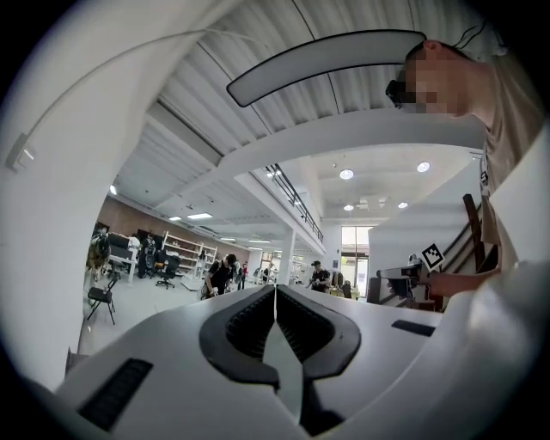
Query: How far does pixel (x=212, y=174) lie from the point of view of this shot? A rough figure will do.
Result: Roughly 1.7 m
Query: Quick one: depth of pixel (x=205, y=214)? A rough figure will do.
Result: Roughly 3.1 m
Query: Camera-wise, pixel (x=198, y=284) or pixel (x=166, y=145), which is closer?
Result: Pixel (x=166, y=145)
